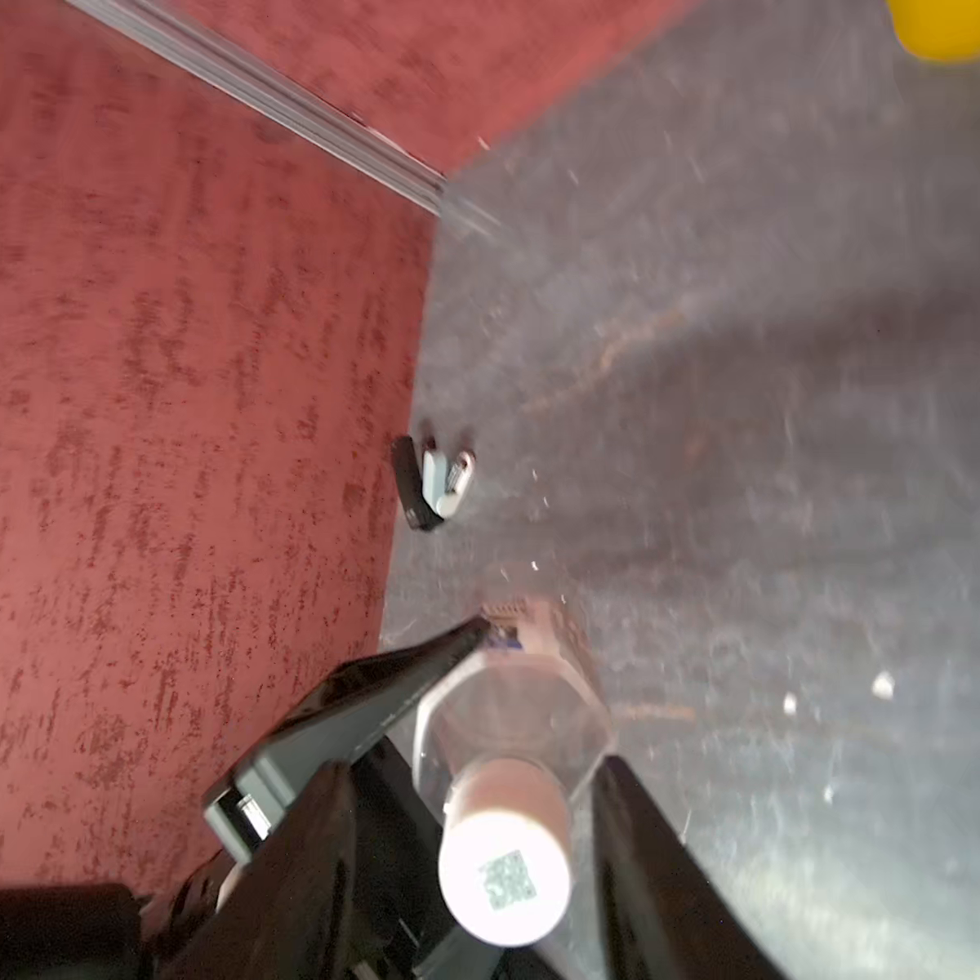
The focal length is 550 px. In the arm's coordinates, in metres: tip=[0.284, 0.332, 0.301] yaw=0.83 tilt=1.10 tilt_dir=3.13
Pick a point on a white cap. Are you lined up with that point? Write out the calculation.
White cap: pixel (504, 866)
Going straight down, the gripper lands at: (956, 698)
Gap right in the picture ≈ -0.019 m
Gap up in the picture ≈ -0.020 m
Picture right, in the arm's axes = (cos(yaw), sin(yaw)) = (cos(0.83), sin(0.83)) = (0.675, 0.738)
Picture up, in the arm's axes = (-sin(yaw), cos(yaw)) = (-0.738, 0.675)
Move = gap right × picture right + gap up × picture up = -0.019 × (0.675, 0.738) + (-0.020) × (-0.738, 0.675) = (0.002, -0.028) m
New position = tip + move = (0.284, 0.332) + (0.002, -0.028) = (0.286, 0.304) m
Length of the move = √(0.002² + (-0.028)²) = 0.028 m
Lined up (within 0.02 m)? 0.028 ≥ 0.02, so no
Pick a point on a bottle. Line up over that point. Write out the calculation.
Bottle: pixel (514, 737)
Going straight down, the gripper lands at: (956, 698)
Gap right in the picture ≈ -0.039 m
Gap up in the picture ≈ 0.000 m
Picture right, in the arm's axes = (cos(yaw), sin(yaw)) = (cos(0.83), sin(0.83)) = (0.675, 0.738)
Picture up, in the arm's axes = (-sin(yaw), cos(yaw)) = (-0.738, 0.675)
Move = gap right × picture right + gap up × picture up = -0.039 × (0.675, 0.738) + 0.000 × (-0.738, 0.675) = (-0.026, -0.029) m
New position = tip + move = (0.284, 0.332) + (-0.026, -0.029) = (0.258, 0.303) m
Length of the move = √((-0.026)² + (-0.029)²) = 0.039 m
Lined up before the move (within 0.02 m)? 0.039 ≥ 0.02, so no
